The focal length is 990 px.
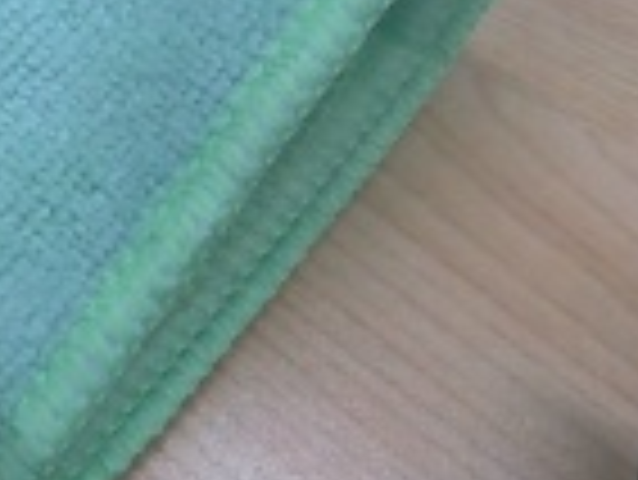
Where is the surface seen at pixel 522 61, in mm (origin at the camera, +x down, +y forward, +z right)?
(-23, 138, 26)

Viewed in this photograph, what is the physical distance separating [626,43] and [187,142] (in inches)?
2.77

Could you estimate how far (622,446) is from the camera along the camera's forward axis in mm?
110

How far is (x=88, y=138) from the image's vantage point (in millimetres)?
99

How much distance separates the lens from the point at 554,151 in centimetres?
13.0

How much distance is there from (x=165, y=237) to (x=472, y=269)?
0.135 feet

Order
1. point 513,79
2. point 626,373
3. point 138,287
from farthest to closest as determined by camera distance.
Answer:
1. point 513,79
2. point 626,373
3. point 138,287

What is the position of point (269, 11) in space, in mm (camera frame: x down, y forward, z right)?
(-22, 99, -5)

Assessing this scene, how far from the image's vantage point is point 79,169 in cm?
9.8

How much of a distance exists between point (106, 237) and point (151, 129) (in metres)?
0.01

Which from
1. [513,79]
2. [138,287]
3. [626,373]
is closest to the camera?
[138,287]

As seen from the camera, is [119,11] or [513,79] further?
[513,79]

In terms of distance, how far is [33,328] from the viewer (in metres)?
0.09

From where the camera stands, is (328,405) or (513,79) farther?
(513,79)

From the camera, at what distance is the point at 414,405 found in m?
0.11

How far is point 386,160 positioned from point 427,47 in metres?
0.02

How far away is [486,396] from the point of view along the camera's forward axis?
0.365ft

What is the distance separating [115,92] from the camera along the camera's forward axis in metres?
0.10

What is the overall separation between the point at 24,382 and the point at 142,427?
1.8 cm

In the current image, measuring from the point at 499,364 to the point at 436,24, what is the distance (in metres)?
0.04

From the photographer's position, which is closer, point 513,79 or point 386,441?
point 386,441

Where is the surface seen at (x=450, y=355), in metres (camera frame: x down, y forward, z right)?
(0.013, 0.113, 0.014)

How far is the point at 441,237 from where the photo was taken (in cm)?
12.2
